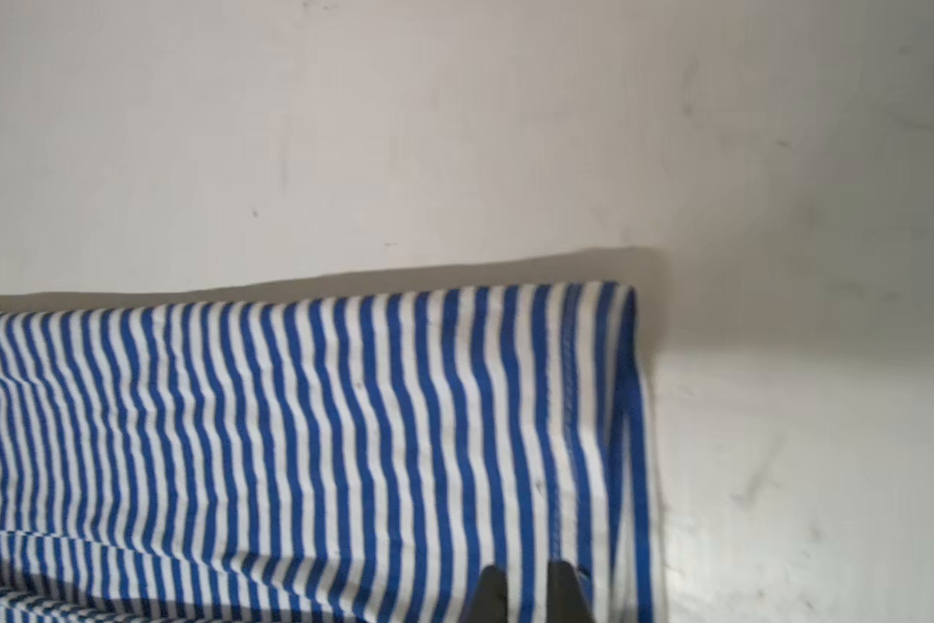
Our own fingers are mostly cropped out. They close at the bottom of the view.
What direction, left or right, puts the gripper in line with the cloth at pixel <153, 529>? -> left
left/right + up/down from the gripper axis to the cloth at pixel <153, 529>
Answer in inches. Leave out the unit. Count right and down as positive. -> (-5.5, 2.7)
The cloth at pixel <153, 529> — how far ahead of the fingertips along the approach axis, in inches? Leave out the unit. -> 2.9
